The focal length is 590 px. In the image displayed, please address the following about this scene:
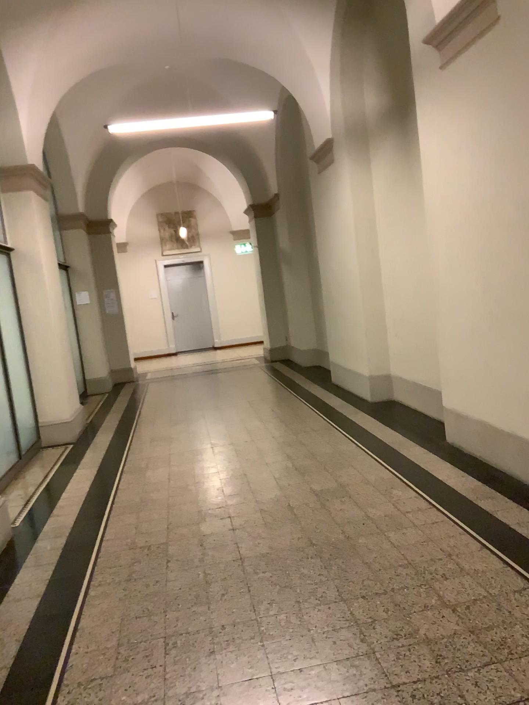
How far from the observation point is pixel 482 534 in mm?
3088

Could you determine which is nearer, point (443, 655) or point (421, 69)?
point (443, 655)

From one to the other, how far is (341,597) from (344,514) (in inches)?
37.2

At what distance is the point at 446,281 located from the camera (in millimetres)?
4461

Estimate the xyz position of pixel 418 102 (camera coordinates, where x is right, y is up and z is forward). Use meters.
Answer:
(1.20, 1.88, 4.54)

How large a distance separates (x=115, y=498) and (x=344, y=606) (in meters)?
2.26

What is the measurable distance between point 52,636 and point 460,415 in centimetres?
315

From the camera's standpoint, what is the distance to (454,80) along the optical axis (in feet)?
12.9

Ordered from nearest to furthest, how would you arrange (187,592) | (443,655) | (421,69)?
1. (443,655)
2. (187,592)
3. (421,69)

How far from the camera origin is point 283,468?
15.2ft

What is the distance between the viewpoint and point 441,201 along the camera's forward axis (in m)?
4.41

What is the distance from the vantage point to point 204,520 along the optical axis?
12.3 ft

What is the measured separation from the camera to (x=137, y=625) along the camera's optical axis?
263 cm

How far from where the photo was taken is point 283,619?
254 cm

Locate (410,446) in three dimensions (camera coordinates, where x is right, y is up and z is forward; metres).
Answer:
(1.19, -0.82, 4.73)

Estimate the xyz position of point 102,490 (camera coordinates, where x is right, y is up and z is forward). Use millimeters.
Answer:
(-1243, -1121, 4523)

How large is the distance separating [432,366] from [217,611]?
2979 millimetres

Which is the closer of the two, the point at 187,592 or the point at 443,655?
the point at 443,655

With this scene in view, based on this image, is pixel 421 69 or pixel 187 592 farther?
pixel 421 69

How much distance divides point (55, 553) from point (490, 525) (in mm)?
2497

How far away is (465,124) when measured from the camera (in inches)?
152

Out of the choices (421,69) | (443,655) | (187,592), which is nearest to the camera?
(443,655)

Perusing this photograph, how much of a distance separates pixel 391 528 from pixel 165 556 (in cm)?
128
